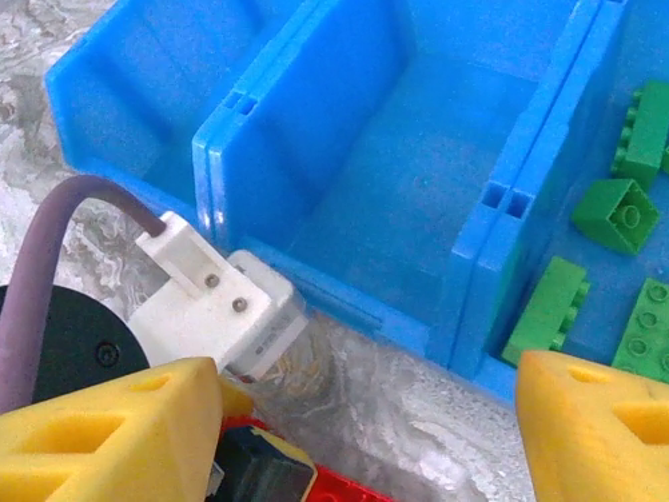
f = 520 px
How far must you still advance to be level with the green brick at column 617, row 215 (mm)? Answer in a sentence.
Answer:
The approach-axis offset between the TCP and the green brick at column 617, row 215 is 193 mm.
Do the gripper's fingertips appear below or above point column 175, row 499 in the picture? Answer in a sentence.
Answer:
In the picture, the gripper's fingertips are above point column 175, row 499.
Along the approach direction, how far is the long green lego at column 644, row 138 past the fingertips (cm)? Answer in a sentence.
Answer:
In the pointing direction, the distance still to close between the jaws and the long green lego at column 644, row 138 is 22.1 cm.
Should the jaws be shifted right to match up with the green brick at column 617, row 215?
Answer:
Yes
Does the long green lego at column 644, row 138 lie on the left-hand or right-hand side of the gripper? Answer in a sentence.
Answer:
With respect to the fingers, the long green lego at column 644, row 138 is located on the right.
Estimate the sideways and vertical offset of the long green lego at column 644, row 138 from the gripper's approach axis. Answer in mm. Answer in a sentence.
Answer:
In the gripper frame, pointing the fingers straight at the long green lego at column 644, row 138 calls for a shift of 168 mm to the right and 36 mm down.
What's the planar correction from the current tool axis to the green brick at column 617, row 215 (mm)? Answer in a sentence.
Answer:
In gripper coordinates, pointing the fingers straight at the green brick at column 617, row 215 calls for a shift of 147 mm to the right and 74 mm down.
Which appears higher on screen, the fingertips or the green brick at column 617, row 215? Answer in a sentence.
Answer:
The green brick at column 617, row 215 is higher in the 2D image.
